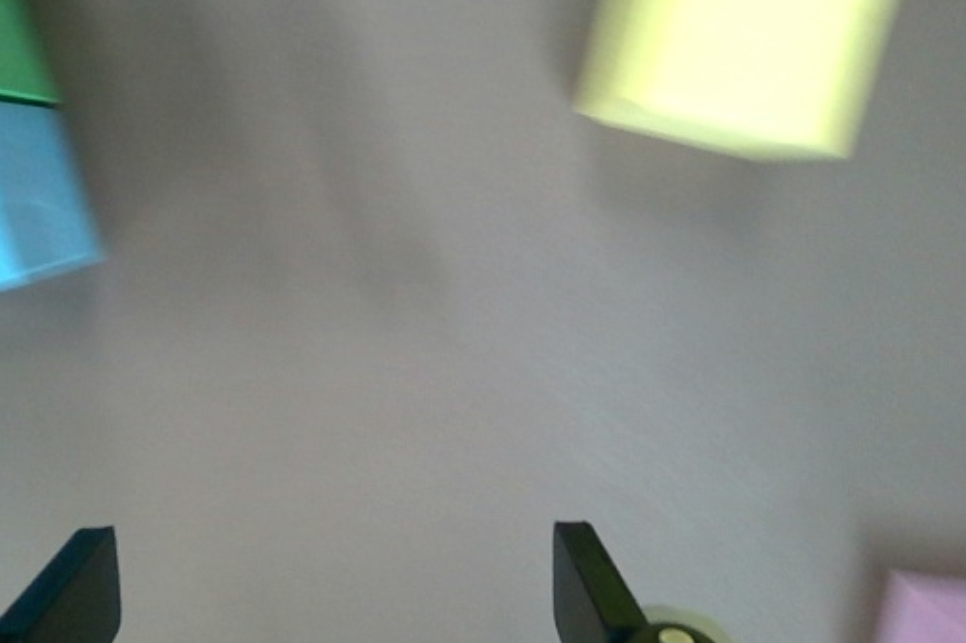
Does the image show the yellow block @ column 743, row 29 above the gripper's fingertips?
Yes.
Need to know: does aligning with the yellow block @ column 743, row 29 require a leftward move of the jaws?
no
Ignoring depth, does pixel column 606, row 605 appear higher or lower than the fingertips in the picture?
Pixel column 606, row 605 is lower in the picture.
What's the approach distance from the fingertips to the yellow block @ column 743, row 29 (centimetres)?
6 cm or so.
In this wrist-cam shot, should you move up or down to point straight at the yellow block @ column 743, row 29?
I'd say up.
